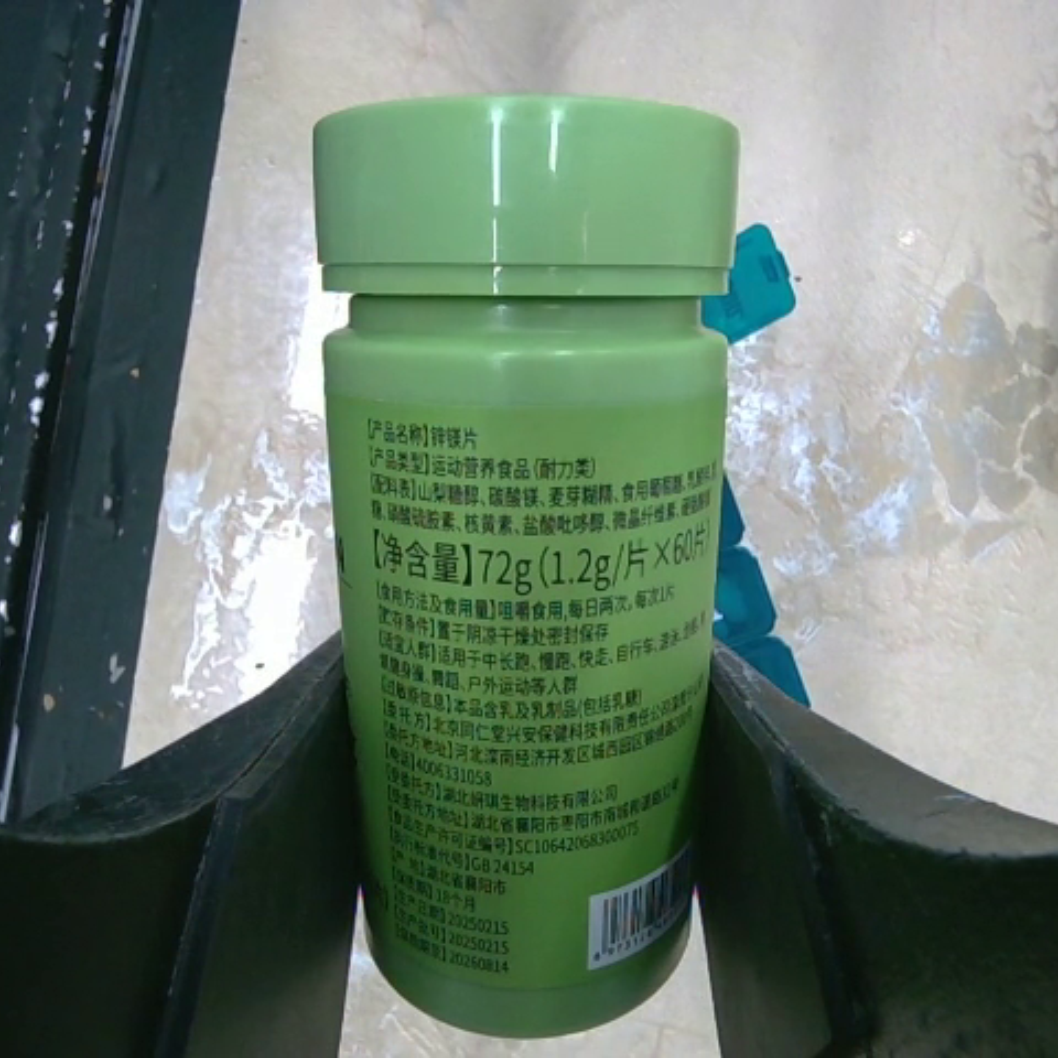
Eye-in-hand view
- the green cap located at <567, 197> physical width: 1.8 centimeters
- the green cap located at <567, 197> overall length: 4.5 centimeters
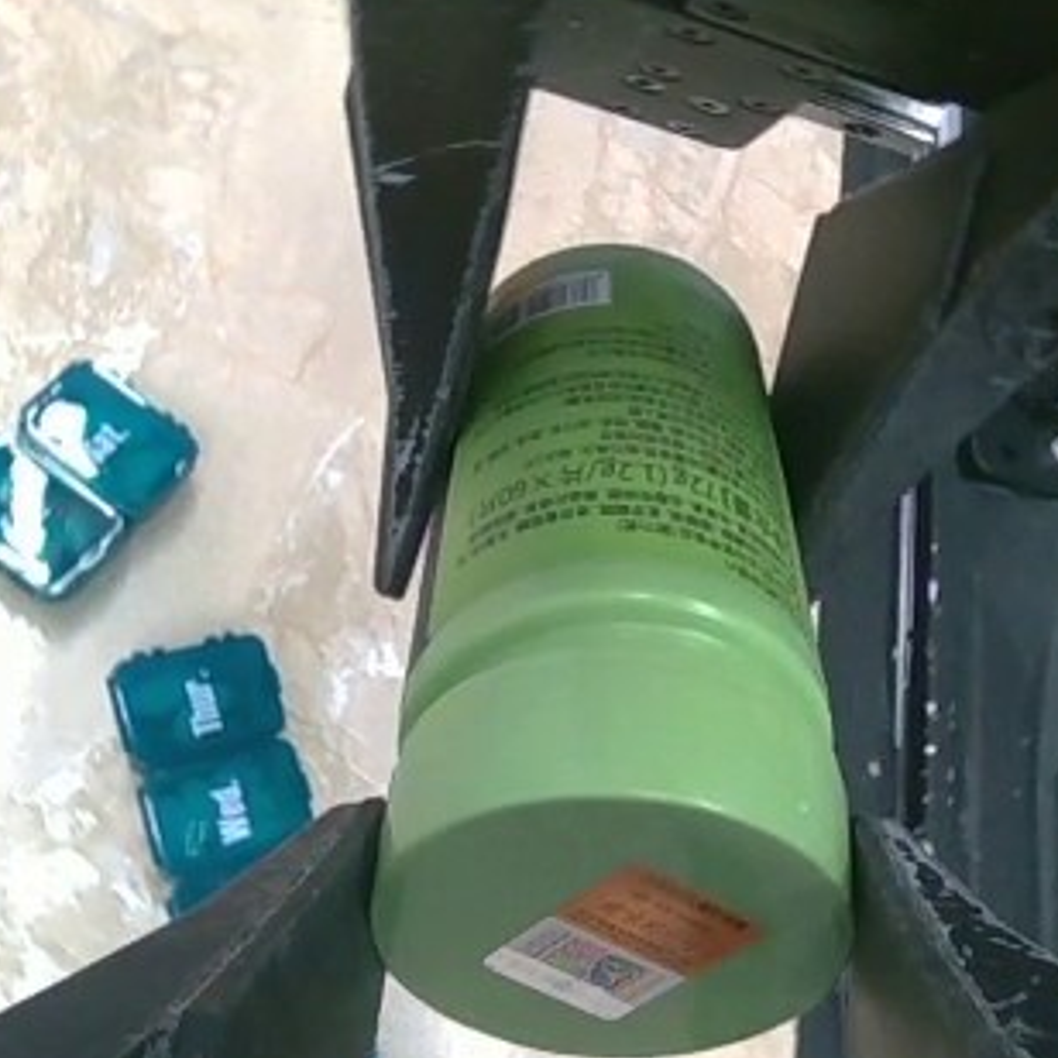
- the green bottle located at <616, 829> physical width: 4.3 centimeters
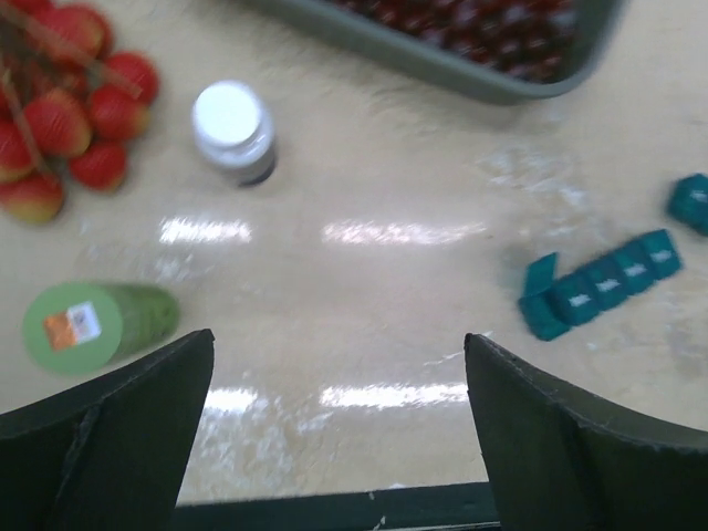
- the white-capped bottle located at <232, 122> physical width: 5.0 centimeters
